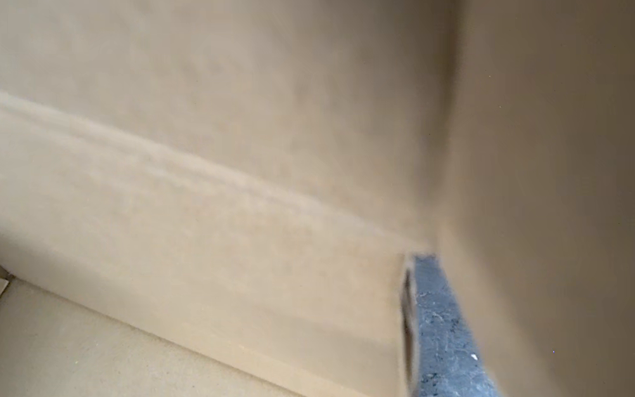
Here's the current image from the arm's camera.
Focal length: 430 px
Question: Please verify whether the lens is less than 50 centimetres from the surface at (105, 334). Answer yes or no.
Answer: yes

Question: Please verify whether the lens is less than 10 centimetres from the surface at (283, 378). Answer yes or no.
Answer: no

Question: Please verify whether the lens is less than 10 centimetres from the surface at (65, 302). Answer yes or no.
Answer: no

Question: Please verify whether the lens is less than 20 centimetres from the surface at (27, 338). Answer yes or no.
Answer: no

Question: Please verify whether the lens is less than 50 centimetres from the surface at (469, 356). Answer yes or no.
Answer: yes

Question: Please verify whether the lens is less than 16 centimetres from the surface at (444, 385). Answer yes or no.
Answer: no

